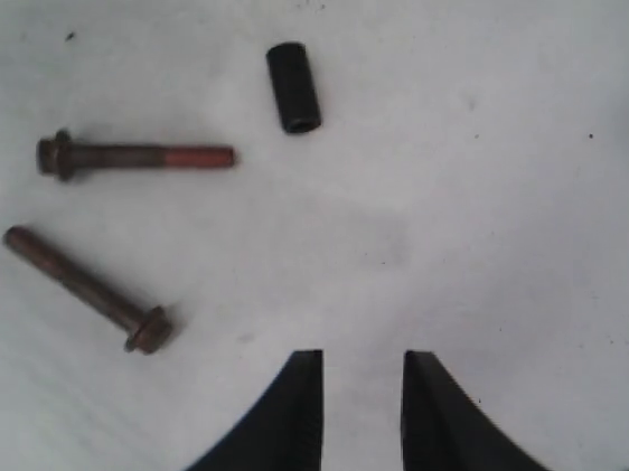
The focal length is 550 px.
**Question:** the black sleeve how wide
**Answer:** I'd put it at 0.019 m.

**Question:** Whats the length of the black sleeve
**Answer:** Probably 0.041 m.

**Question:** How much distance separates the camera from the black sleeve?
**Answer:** 0.249 m from the camera.

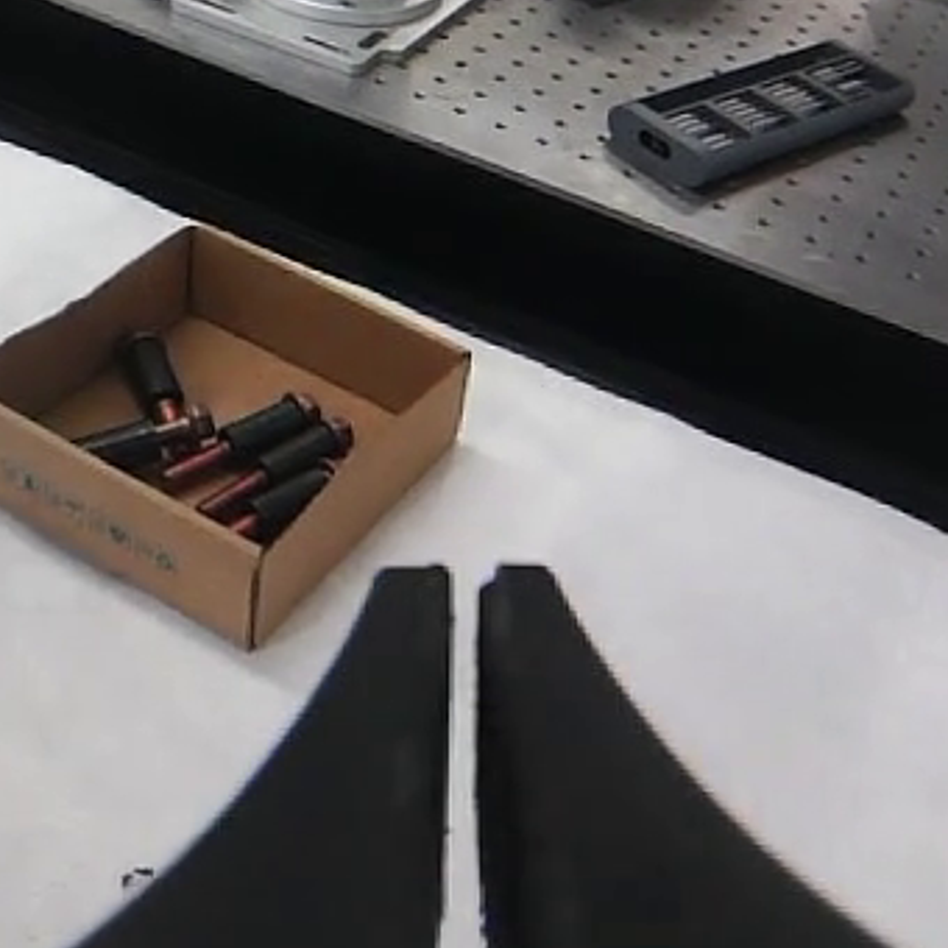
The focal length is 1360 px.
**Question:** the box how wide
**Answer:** I'd put it at 0.161 m.

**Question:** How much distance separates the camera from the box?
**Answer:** 0.495 m from the camera.

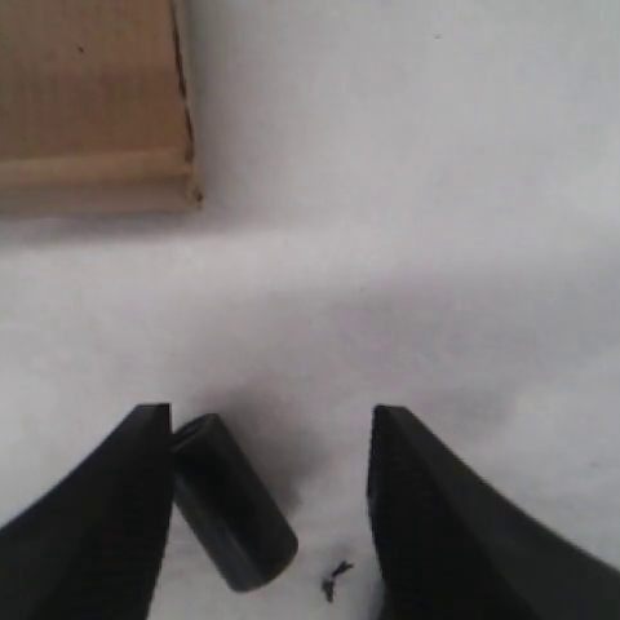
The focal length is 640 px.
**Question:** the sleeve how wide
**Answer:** I'd put it at 0.017 m.

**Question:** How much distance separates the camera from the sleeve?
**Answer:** 0.127 m from the camera.

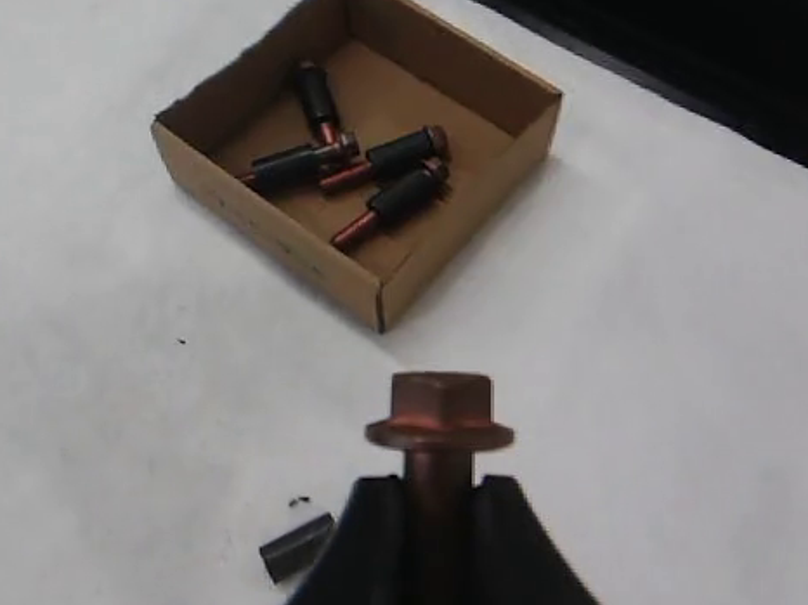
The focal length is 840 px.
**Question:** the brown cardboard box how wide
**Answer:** I'd put it at 0.157 m.

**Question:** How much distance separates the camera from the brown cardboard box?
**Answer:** 0.402 m from the camera.

